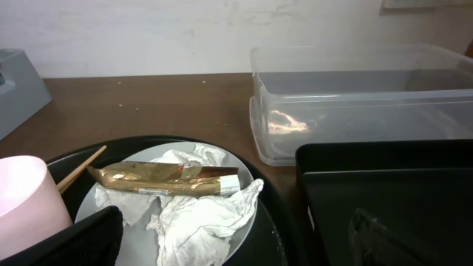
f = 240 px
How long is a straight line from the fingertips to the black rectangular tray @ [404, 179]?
29.1cm
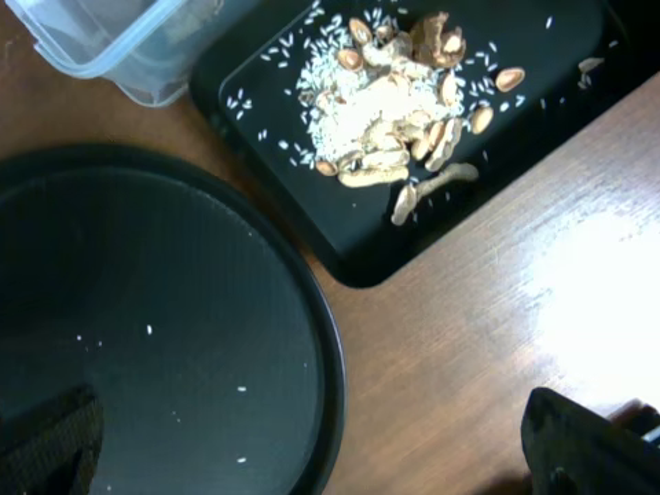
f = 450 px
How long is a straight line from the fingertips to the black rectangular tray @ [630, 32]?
34.5cm
